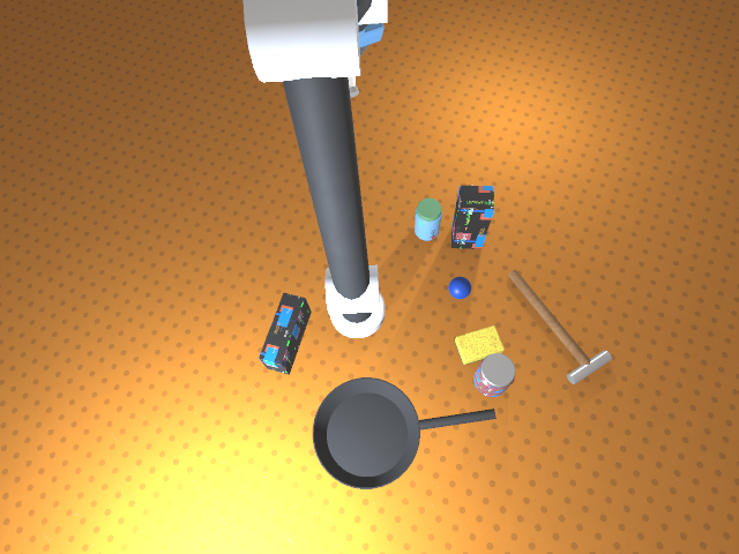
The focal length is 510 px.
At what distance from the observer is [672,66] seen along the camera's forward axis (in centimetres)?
158.6

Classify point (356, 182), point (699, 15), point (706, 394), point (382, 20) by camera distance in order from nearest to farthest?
point (356, 182)
point (382, 20)
point (706, 394)
point (699, 15)

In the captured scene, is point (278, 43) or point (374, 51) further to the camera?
point (374, 51)

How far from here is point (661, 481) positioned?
110.8 centimetres

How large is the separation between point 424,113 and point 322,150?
945 millimetres

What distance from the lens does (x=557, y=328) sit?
4.053 feet

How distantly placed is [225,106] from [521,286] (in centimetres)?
105.0

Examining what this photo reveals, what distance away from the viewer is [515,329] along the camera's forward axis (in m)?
1.264

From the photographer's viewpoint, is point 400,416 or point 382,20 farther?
point 400,416

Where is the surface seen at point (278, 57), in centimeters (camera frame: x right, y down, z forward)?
(-9.8, -23.7, 55.3)

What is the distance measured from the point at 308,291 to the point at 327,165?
25.36 inches

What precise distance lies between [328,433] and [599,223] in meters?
0.891

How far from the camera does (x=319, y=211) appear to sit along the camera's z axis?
0.848 metres

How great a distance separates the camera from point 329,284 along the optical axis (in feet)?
3.677

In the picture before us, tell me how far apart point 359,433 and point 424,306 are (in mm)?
349

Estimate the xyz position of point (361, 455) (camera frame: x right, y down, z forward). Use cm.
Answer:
(-1.7, 40.2, 115.7)

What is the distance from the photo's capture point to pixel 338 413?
3.928 ft

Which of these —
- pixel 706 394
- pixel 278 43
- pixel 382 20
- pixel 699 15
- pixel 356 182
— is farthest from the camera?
pixel 699 15

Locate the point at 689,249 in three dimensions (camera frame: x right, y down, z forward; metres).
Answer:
(0.829, -0.070, 1.329)

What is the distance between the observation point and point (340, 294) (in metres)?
1.118

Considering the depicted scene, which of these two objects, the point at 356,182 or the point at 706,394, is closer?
the point at 356,182

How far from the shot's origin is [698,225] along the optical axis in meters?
1.356

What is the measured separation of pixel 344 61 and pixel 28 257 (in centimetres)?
126.7
